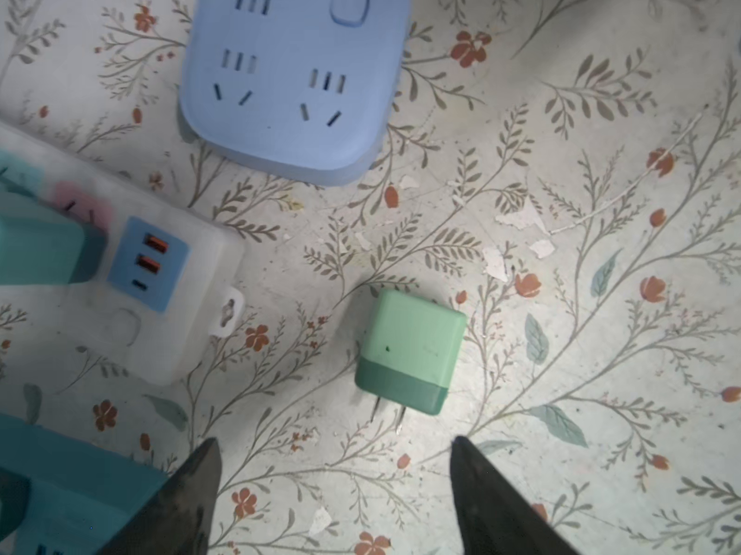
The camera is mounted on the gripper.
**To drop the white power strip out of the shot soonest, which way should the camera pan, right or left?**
right

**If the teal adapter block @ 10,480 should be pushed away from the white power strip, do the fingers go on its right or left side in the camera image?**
right

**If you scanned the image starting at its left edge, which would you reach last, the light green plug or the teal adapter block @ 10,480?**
the light green plug

